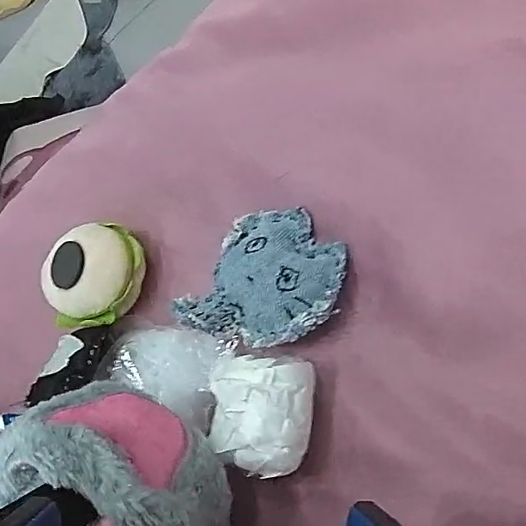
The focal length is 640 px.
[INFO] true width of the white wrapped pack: 1.3 inches
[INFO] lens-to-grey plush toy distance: 7.0 inches
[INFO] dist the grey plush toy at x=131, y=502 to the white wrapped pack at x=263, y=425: 2.0 inches
